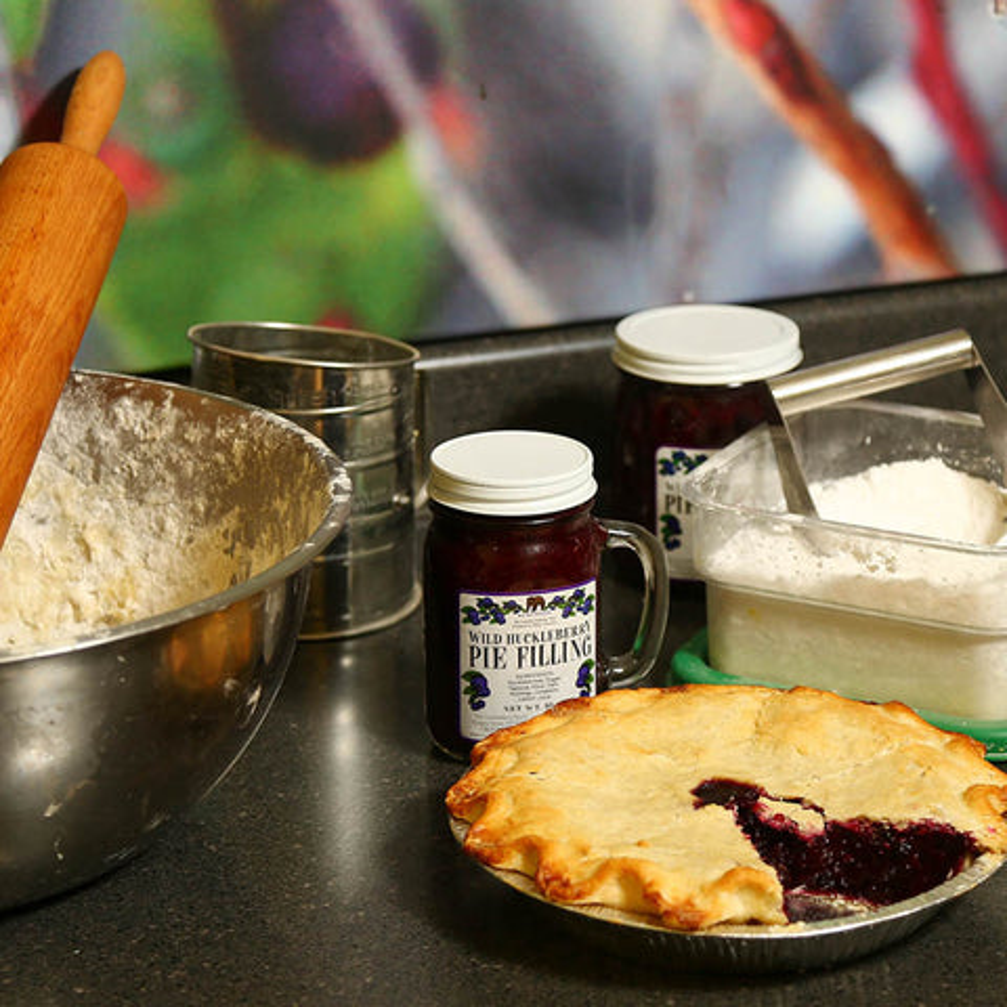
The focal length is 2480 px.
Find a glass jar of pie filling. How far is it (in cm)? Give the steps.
Pixel: (521, 586)
Edge pixels: (512, 724), (529, 431)
Size in the image = √((529 − 512)² + (724 − 431)²) = 293 px
Real size ≈ 12.3 cm
Depth = focal length × real size ÷ size in the image = 2480 × 12.3 ÷ 293 = 104.1 cm
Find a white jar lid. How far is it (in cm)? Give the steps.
Pixel: (708, 345)
Edge pixels: (615, 345), (800, 343)
Size in the image = √((800 − 615)² + (345 − 343)²) = 185 px
Real size ≈ 8.9 cm
Depth = focal length × real size ÷ size in the image = 2480 × 8.9 ÷ 185 = 119.3 cm
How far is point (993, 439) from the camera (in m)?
1.155
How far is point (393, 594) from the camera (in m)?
1.202
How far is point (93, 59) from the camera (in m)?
1.154
